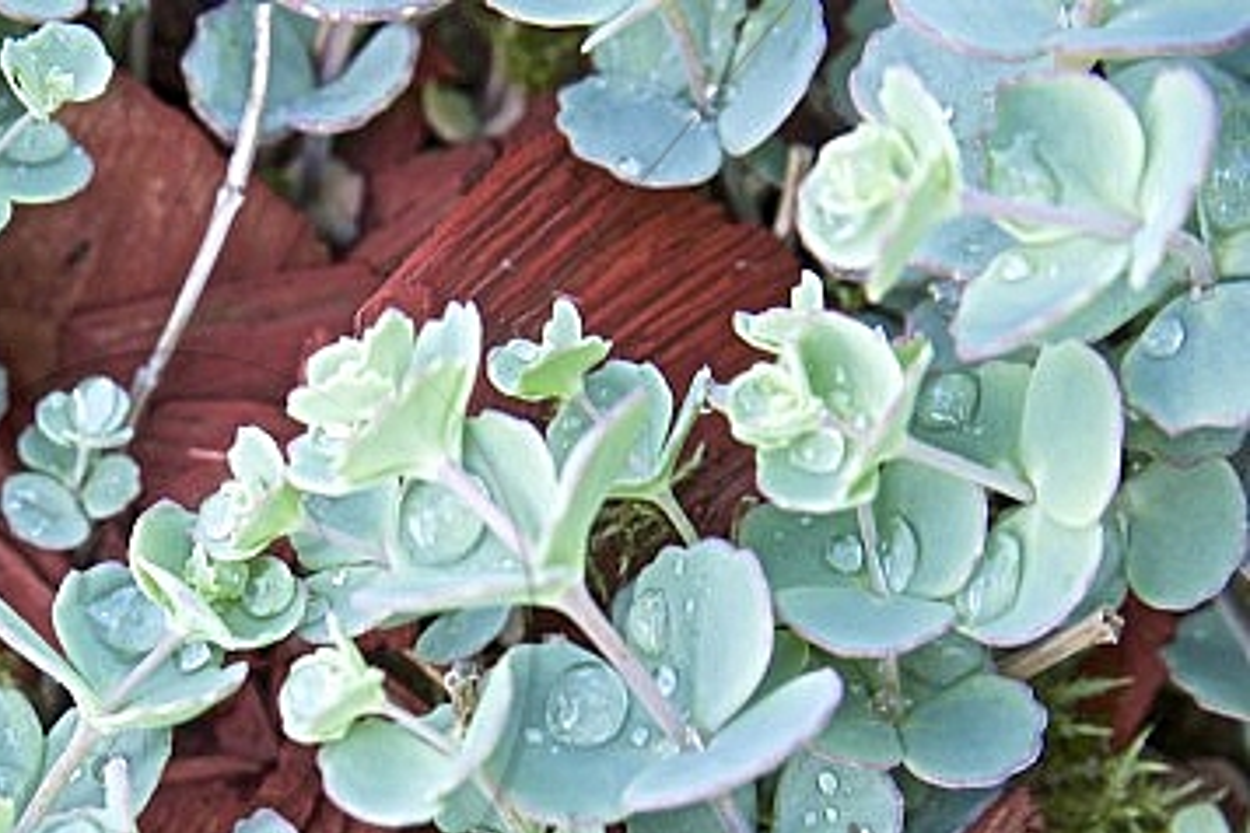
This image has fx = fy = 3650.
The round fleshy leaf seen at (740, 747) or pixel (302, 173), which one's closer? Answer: The round fleshy leaf seen at (740, 747)
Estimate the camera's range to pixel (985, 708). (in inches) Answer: 15.3 inches
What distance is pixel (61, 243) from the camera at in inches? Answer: 17.3 inches
